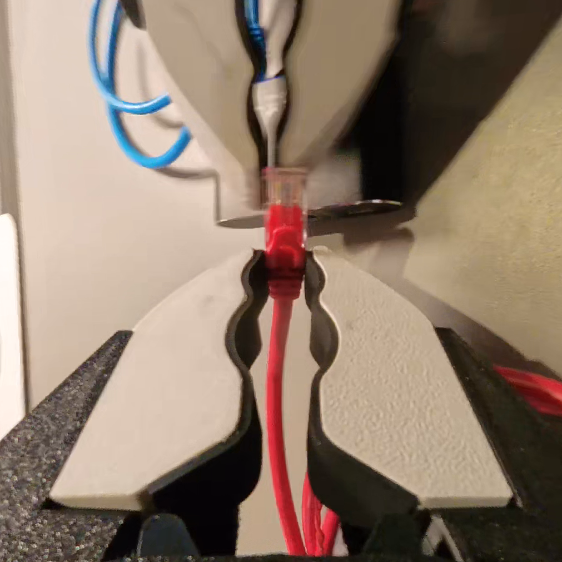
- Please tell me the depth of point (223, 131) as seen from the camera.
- 0.117 m
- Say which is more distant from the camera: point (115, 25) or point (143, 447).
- point (115, 25)
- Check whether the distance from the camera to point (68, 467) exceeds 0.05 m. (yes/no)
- yes
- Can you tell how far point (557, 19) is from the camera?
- 0.130 m
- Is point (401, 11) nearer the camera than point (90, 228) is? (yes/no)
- yes
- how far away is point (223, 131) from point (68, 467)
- 0.085 m
